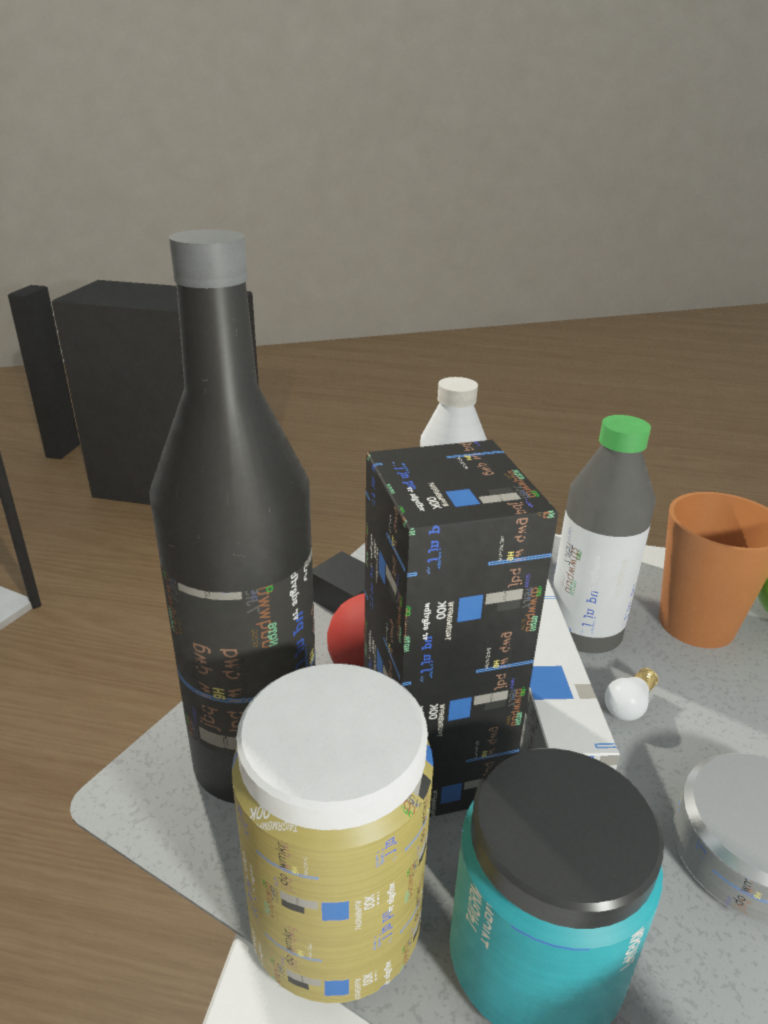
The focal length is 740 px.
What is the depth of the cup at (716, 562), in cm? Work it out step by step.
True size ~ 11.4 cm
Edges: (708, 647), (723, 493)
Apparent size = sqrt((723 - 708)**2 + (647 - 493)**2) = 155 px
Depth = focal length * true size / apparent size = 740 * 11.4 / 155 = 54.4 cm
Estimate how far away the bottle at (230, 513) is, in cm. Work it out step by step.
True size ~ 7.2 cm
Edges: (154, 526), (309, 501)
Apparent size = sqrt((309 - 154)**2 + (526 - 501)**2) = 157 px
Depth = focal length * true size / apparent size = 740 * 7.2 / 157 = 33.9 cm
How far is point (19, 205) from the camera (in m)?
2.553
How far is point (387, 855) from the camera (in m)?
0.285
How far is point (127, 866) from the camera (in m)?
1.067
